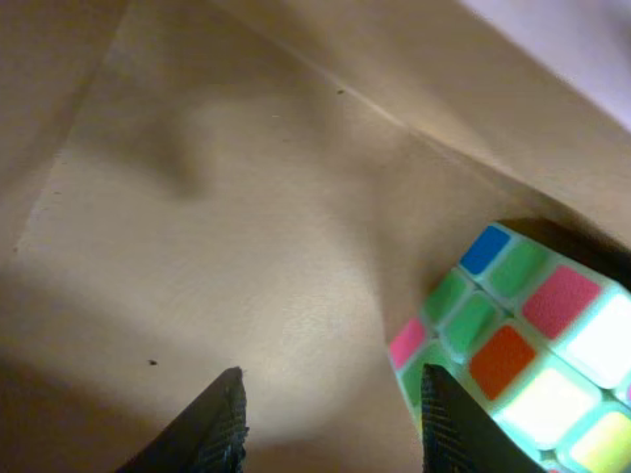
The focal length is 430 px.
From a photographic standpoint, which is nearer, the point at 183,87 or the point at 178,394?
the point at 183,87

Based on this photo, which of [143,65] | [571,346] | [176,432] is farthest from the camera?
[143,65]

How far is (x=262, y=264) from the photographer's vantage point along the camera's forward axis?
14.0 centimetres

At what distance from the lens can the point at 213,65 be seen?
124mm

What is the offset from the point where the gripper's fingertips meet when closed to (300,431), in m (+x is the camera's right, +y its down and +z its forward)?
(-0.006, 0.037, 0.061)

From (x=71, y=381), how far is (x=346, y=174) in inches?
4.64

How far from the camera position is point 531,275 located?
0.348ft

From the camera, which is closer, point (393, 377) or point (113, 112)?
point (113, 112)

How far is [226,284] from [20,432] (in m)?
0.094

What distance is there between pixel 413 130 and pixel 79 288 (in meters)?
0.118

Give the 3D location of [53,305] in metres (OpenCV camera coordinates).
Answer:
(-0.086, 0.023, 0.140)

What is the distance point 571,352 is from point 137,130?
0.416 ft

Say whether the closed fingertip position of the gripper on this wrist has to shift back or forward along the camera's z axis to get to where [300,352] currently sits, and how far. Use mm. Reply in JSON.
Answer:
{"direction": "forward", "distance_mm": 53}

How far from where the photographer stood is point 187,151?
0.130 metres

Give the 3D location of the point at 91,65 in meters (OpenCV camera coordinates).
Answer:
(-0.064, -0.049, 0.121)

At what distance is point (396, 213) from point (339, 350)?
0.169 feet

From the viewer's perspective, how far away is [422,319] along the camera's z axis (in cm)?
13.7

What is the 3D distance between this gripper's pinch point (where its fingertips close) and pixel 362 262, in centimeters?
5.5

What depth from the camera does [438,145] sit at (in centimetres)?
13.1

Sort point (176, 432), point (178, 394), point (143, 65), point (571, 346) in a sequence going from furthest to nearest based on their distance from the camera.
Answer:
point (178, 394), point (143, 65), point (571, 346), point (176, 432)

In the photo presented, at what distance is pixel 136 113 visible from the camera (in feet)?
0.415

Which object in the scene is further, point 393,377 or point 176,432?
point 393,377

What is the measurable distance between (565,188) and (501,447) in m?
0.060

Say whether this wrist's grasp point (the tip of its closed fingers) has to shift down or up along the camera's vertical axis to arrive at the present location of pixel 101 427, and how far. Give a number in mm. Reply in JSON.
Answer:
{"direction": "down", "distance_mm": 34}

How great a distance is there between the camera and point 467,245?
141mm

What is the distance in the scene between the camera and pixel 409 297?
144mm

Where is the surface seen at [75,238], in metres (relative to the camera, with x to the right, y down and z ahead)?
(-0.076, 0.001, 0.135)
